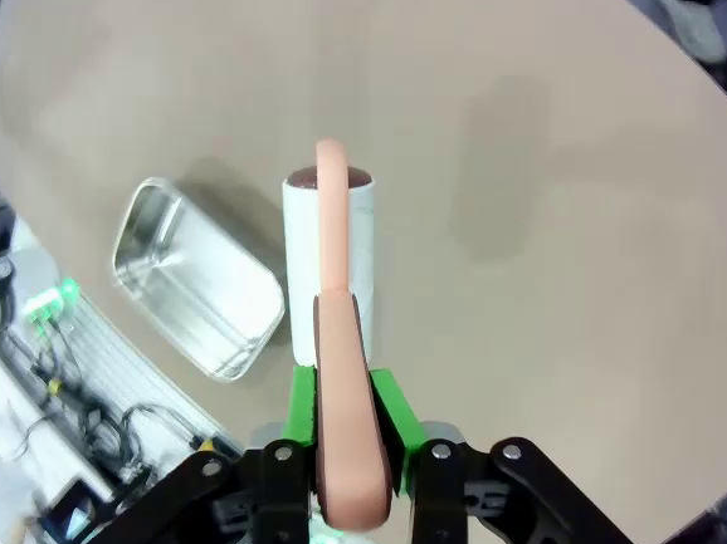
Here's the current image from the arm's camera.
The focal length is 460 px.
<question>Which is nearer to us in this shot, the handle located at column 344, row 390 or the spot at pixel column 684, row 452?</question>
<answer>The handle located at column 344, row 390</answer>
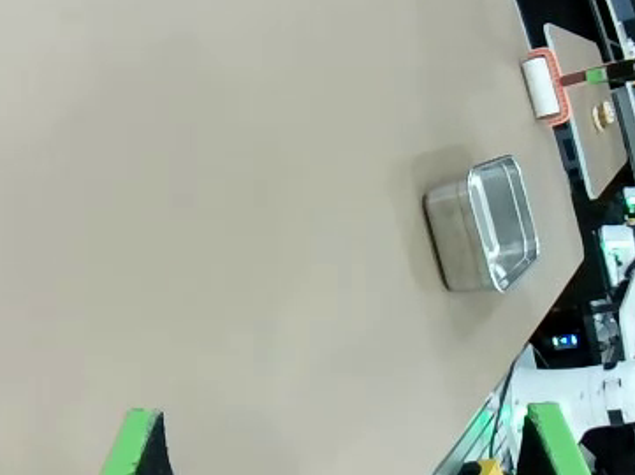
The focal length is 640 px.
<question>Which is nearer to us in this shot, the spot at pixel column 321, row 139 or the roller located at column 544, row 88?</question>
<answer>The spot at pixel column 321, row 139</answer>
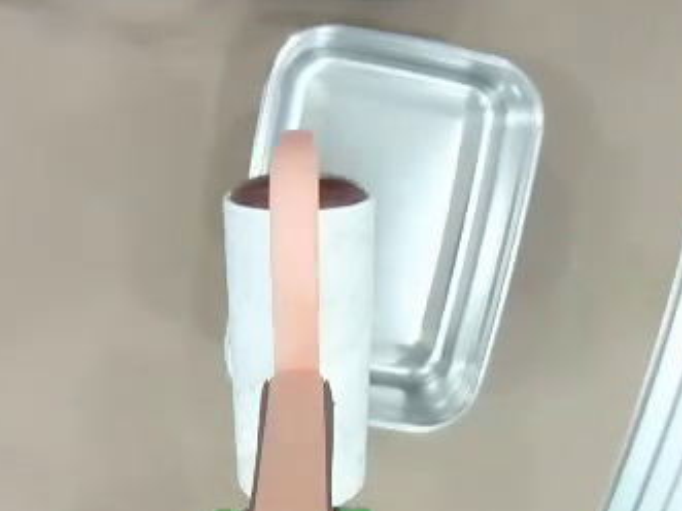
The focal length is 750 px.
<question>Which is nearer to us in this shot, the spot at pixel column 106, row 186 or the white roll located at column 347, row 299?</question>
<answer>The white roll located at column 347, row 299</answer>
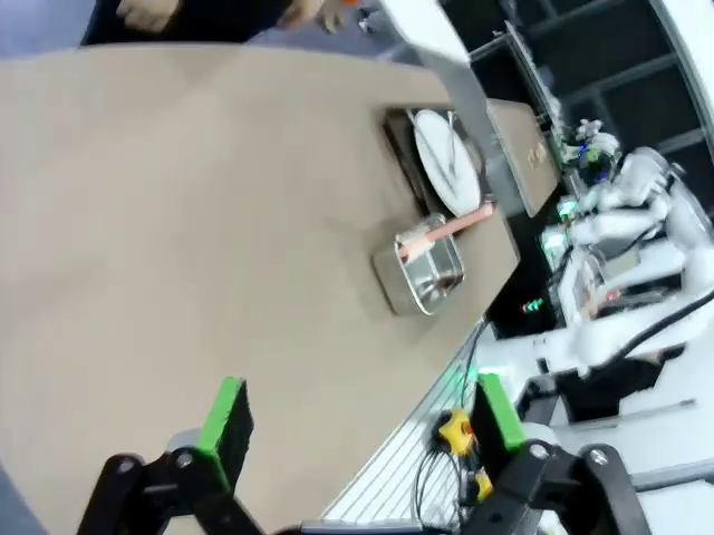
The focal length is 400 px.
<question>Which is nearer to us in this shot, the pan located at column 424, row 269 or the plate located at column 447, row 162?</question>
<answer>The pan</answer>
